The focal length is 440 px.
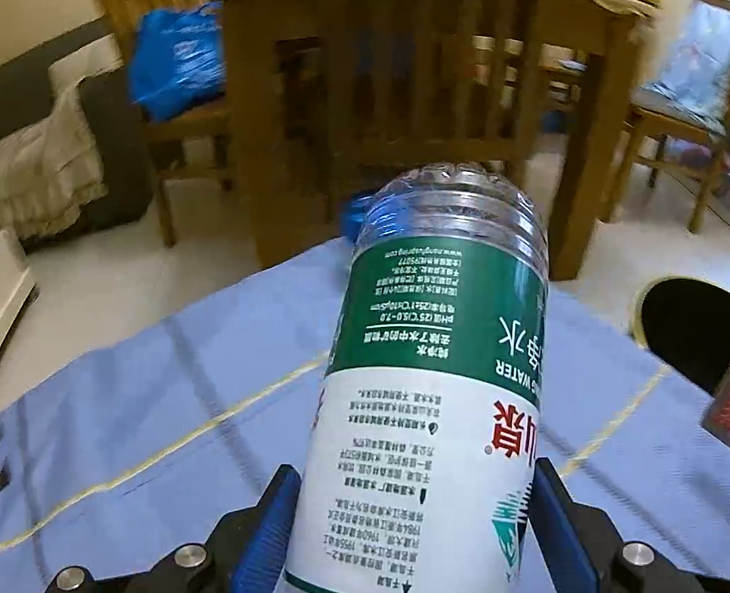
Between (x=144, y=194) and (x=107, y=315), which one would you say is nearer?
(x=107, y=315)

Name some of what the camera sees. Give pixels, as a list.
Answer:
- empty clear plastic bottle (437,412)

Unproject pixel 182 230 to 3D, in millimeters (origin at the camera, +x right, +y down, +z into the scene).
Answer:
(-608, -235, 1356)

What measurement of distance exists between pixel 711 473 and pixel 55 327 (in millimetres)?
1439

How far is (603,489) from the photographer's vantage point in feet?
0.685

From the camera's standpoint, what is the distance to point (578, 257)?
1.032 m

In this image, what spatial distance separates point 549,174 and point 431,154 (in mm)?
1052

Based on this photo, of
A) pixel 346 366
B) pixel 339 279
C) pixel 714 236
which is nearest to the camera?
pixel 346 366

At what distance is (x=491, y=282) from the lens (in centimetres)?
10.1

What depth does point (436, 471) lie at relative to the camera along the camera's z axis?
80 mm

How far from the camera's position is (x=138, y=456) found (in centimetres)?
24.4

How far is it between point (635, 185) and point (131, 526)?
1.985m

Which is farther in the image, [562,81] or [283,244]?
[562,81]

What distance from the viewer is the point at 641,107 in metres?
1.049

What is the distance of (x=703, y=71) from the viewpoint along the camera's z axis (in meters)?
1.070

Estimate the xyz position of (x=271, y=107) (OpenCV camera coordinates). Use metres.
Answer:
(-0.171, -0.342, 0.719)

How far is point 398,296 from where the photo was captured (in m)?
0.102

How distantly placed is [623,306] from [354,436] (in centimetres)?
114.3
